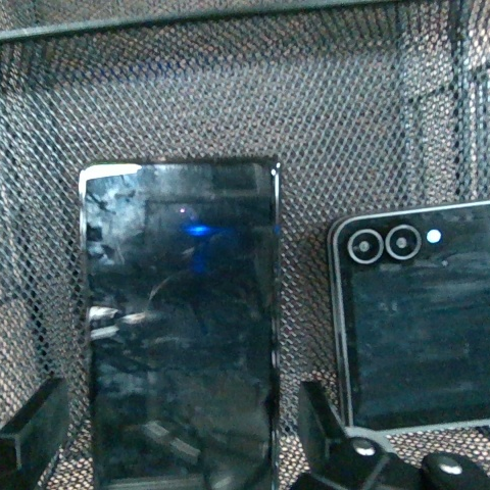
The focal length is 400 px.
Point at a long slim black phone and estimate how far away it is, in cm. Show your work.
Pixel: (179, 337)
Opposite edges: (86, 323), (278, 323)
Apparent size = 278 - 86 = 192 px
True size: about 6.8 cm
Depth = focal length * true size / apparent size = 400 * 6.8 / 192 = 14.2 cm
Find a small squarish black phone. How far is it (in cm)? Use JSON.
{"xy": [440, 316], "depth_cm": 14.1}
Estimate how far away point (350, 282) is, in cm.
14.1
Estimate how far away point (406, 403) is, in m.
0.14
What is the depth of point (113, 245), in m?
0.14
